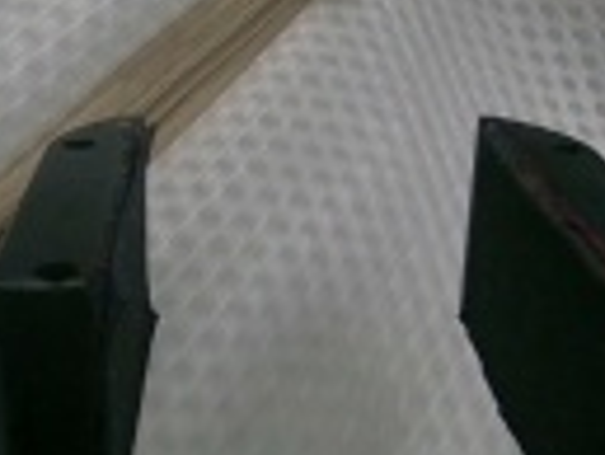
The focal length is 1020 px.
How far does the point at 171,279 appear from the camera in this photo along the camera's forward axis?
0.378ft

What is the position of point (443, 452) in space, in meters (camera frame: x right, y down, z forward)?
(0.017, 0.028, 0.131)

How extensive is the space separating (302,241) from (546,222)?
5.7 centimetres

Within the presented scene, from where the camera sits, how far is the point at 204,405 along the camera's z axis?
0.392 feet

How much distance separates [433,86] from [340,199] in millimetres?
28

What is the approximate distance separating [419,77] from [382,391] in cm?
4.9

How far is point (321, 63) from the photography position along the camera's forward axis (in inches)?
5.88

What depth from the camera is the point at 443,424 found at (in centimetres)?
13.0

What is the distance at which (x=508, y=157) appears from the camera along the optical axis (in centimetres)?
9.0

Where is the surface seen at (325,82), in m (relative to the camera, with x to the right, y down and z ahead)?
(0.003, -0.021, 0.148)

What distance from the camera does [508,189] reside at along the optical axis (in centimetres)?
8.9

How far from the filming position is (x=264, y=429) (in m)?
0.126

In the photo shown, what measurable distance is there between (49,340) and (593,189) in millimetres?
46

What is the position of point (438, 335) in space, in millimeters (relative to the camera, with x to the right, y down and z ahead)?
(17, 14, 136)

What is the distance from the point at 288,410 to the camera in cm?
13.0

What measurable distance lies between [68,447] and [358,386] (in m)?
0.066

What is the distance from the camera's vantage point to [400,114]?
0.153m

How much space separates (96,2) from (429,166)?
0.179ft
